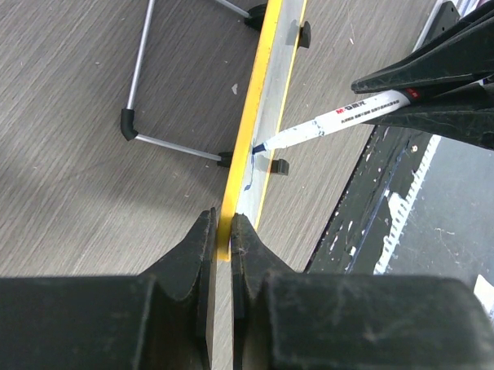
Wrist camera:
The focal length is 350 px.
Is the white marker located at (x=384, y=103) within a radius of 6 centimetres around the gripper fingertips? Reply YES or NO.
NO

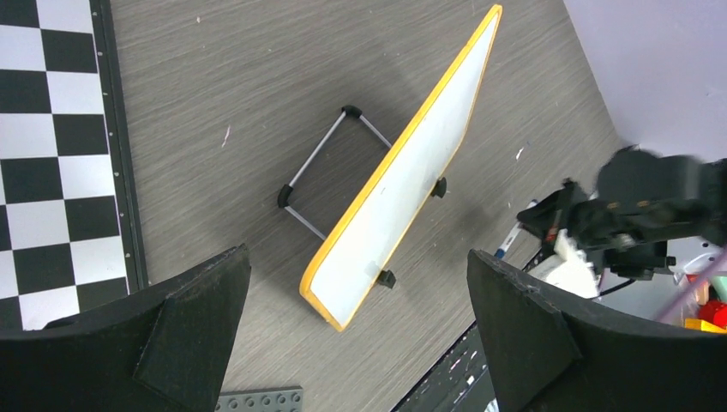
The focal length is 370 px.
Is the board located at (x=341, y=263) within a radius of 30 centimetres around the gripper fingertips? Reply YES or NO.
YES

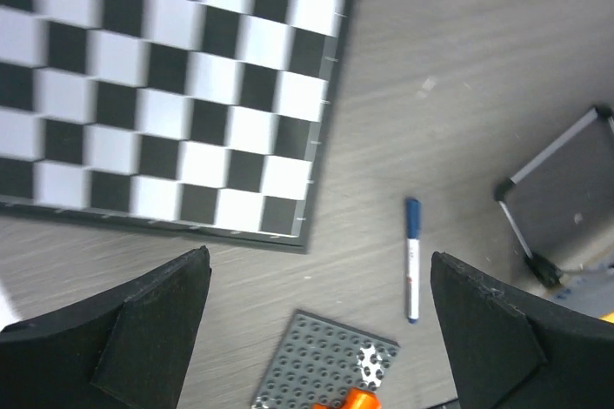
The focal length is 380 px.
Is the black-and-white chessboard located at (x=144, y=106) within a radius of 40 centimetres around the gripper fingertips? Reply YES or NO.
YES

